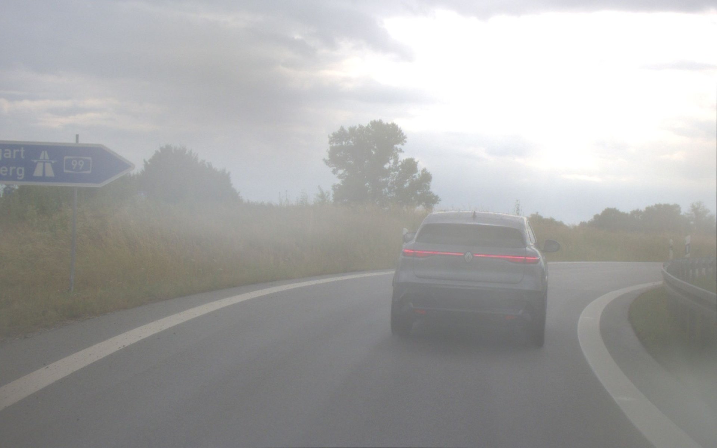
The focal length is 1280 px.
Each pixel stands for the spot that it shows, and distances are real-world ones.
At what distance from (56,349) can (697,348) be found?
7913 millimetres

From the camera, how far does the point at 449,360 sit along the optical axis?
13548 millimetres

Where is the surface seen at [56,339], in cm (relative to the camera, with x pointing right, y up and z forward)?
(-293, -117, 1252)

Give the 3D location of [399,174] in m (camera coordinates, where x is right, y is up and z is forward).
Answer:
(0.46, 0.48, 13.74)

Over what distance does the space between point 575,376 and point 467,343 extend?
117 centimetres

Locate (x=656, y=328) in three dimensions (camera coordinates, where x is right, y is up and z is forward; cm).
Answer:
(422, -153, 1799)

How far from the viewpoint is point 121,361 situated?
11.3 metres

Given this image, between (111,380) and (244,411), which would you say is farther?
(111,380)

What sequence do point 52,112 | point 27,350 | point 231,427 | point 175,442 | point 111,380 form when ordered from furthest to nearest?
point 52,112, point 27,350, point 111,380, point 231,427, point 175,442

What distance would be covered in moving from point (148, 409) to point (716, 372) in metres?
6.64

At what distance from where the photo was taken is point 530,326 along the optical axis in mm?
13352

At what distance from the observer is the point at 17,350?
11707mm

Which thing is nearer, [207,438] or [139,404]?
[207,438]

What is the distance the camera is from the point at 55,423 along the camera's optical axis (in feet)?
27.5

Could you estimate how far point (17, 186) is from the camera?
73.5ft

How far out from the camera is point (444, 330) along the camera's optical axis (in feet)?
44.5

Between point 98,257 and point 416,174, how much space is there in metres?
12.7

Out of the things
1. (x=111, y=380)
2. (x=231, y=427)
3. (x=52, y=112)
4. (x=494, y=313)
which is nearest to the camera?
(x=231, y=427)

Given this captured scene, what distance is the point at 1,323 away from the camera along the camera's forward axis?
47.0 feet

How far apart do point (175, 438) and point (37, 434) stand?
2.78 feet

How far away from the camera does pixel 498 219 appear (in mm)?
13480

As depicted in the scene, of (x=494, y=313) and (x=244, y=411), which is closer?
(x=244, y=411)

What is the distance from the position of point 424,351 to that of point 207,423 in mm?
5455
